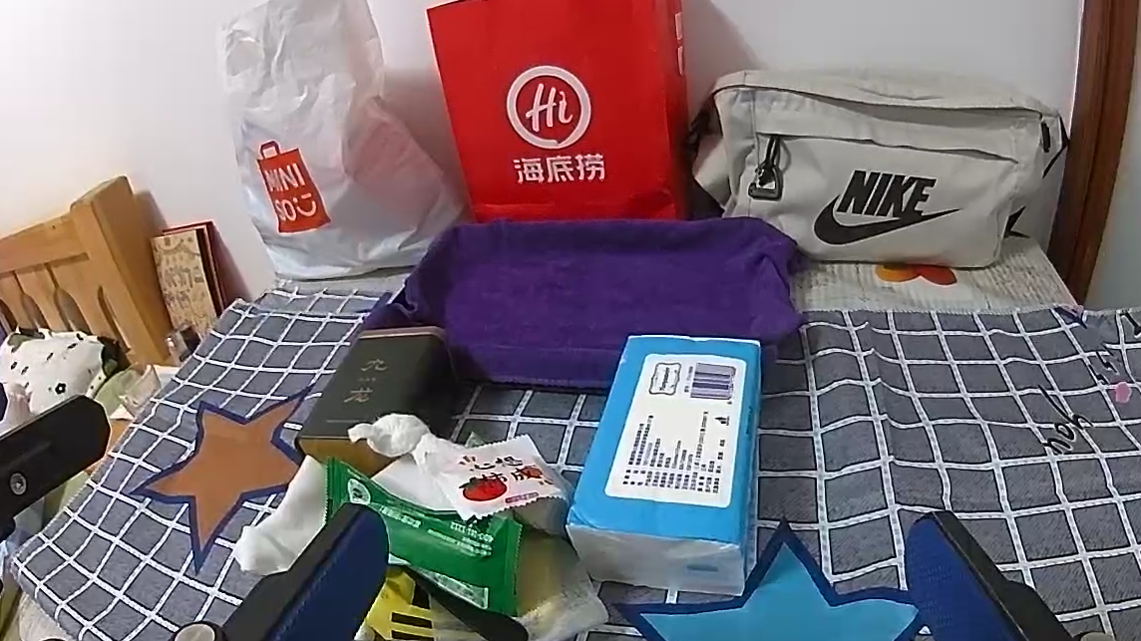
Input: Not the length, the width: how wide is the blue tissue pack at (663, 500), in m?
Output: Maybe 0.091 metres.
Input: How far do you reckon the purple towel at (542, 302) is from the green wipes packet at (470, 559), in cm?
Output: I get 31.4 centimetres.
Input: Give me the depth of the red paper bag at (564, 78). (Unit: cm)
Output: Its depth is about 53.8 centimetres.
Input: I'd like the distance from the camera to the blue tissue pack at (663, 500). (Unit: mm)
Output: I'd estimate 301 millimetres.
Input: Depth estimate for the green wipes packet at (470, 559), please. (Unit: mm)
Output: The depth is 275 millimetres.
